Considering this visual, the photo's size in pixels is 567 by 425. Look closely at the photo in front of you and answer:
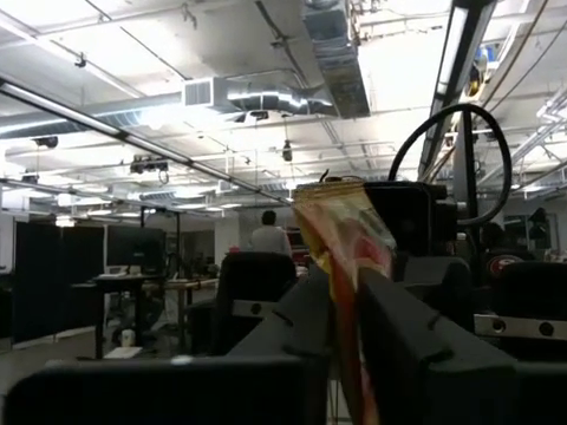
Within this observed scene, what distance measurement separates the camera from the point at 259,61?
351.9cm

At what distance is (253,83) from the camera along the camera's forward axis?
358.8 cm

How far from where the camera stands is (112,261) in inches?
171.92

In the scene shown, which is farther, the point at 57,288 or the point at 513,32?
the point at 57,288

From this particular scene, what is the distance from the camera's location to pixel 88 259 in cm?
441.4

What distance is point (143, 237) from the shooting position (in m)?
4.585

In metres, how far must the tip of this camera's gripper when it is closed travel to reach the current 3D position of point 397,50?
3.541

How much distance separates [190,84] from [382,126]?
237.5cm

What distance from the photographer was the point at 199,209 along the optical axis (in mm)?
5514

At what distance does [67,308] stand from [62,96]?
2204mm

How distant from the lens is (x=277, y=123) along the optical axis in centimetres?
472.2

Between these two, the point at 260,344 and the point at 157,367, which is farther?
the point at 260,344

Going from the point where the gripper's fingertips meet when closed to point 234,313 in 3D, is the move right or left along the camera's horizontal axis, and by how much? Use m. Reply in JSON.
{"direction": "left", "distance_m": 0.044}

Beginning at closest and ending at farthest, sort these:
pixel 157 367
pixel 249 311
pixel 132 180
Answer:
1. pixel 157 367
2. pixel 249 311
3. pixel 132 180

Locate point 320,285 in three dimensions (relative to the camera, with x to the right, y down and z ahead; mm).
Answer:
(9, 17, 89)

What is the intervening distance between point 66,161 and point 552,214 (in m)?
6.249

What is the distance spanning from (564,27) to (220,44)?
282.9 centimetres

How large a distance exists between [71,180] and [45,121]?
1487mm

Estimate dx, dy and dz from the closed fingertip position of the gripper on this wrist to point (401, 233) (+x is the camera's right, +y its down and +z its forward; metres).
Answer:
(0.049, -0.008, 0.108)

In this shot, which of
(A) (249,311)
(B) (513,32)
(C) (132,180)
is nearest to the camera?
(A) (249,311)

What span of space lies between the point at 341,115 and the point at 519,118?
7.246 ft

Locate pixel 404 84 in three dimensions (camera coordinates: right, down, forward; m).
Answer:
(1.198, -1.264, 3.691)

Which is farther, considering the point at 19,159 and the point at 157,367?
the point at 19,159

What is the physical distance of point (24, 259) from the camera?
13.450 feet

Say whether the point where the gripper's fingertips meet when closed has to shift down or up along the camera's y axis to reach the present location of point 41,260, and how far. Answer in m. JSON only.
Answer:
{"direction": "down", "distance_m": 0.482}

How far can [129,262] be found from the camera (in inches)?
173.94

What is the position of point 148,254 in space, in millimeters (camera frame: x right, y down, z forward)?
(-1545, 484, 4529)
